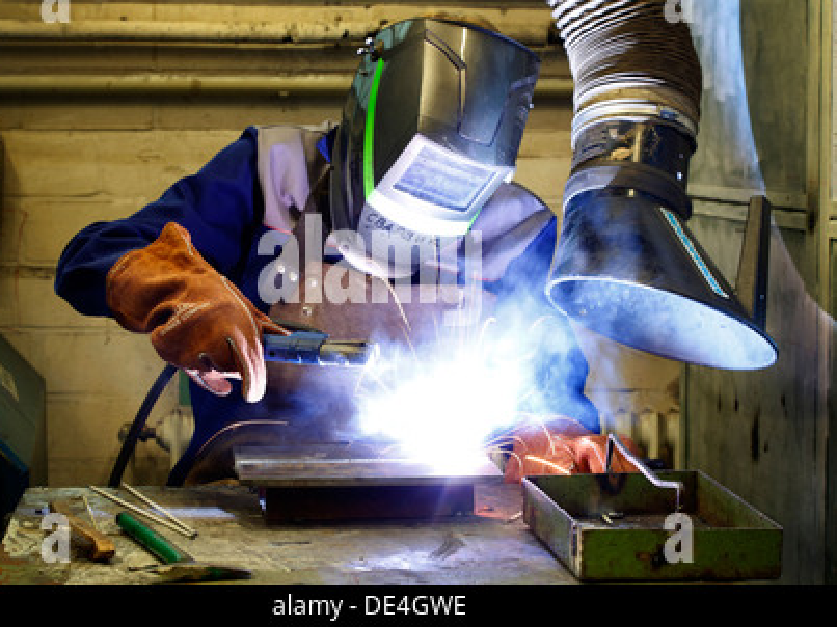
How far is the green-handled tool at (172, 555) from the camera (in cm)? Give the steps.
Opposite edges: (116, 515), (247, 578)
Actual span across the line of sight ≈ 19.7 cm
Span in the image = √((247 − 116)² + (578 − 515)²) = 145 px
Focal length ≈ 990 px
Depth = focal length × actual span ÷ span in the image = 990 × 19.7 ÷ 145 = 134.5 cm
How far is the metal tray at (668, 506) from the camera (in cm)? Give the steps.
Opposite edges: (527, 527), (779, 524)
Actual span across the line of sight ≈ 33.7 cm
Span in the image = √((779 − 527)² + (527 − 524)²) = 252 px
Depth = focal length × actual span ÷ span in the image = 990 × 33.7 ÷ 252 = 132.4 cm
